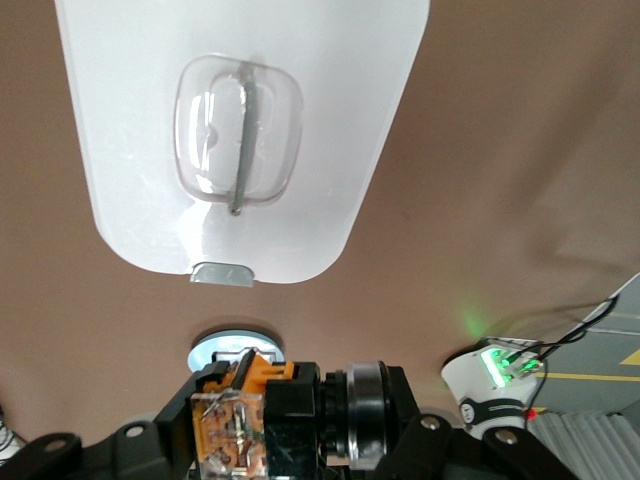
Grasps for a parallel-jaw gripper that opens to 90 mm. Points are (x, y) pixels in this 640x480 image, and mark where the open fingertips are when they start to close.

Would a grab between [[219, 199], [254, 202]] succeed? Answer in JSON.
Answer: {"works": true}

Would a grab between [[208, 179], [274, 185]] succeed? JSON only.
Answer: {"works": true}

